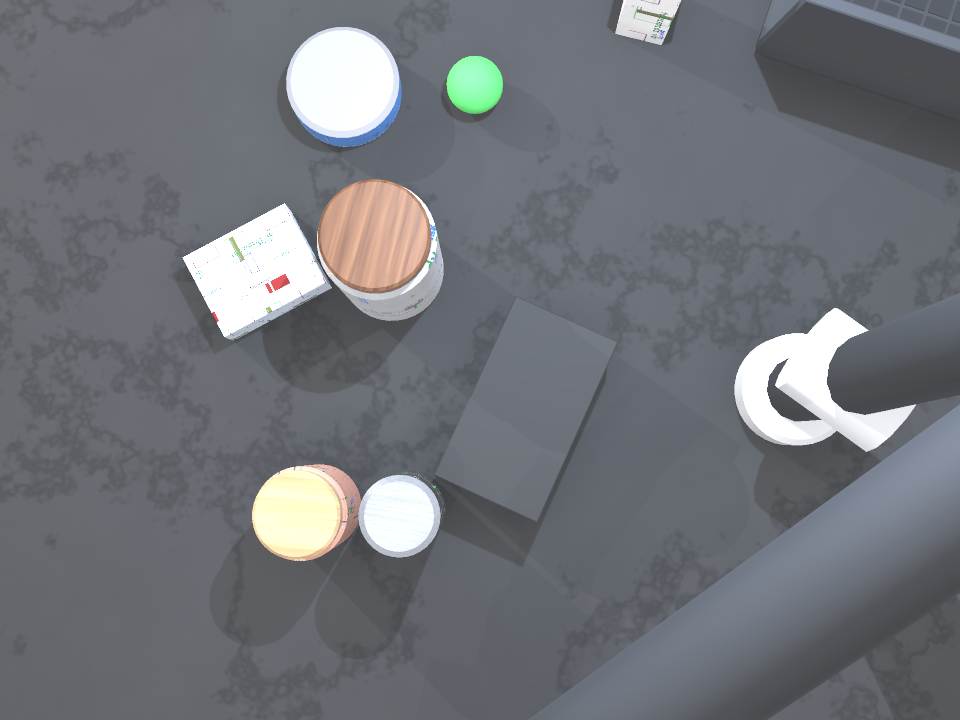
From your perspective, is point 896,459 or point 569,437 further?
point 569,437

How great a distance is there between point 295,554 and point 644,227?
0.363 meters

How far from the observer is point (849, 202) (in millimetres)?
905

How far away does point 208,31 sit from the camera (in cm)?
91.7

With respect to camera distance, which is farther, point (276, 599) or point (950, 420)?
point (276, 599)

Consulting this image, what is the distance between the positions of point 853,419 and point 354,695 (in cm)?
41.9

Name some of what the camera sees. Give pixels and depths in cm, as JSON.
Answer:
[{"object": "jar", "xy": [306, 511], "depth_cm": 77.4}, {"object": "can", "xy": [402, 513], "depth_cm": 75.6}]

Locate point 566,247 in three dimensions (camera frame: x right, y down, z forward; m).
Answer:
(0.066, -0.086, 0.903)

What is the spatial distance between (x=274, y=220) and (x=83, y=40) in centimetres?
21.8

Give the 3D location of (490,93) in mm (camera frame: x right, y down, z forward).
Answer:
(8, -199, 876)

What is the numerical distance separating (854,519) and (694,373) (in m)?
0.520

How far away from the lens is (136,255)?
904 millimetres

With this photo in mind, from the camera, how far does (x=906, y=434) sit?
0.892m

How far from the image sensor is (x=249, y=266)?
2.858ft

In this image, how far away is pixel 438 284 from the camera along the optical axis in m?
0.871

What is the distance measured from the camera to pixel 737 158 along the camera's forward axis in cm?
90.8

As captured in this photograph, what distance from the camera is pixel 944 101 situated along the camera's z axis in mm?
857

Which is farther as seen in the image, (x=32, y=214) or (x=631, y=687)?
(x=32, y=214)
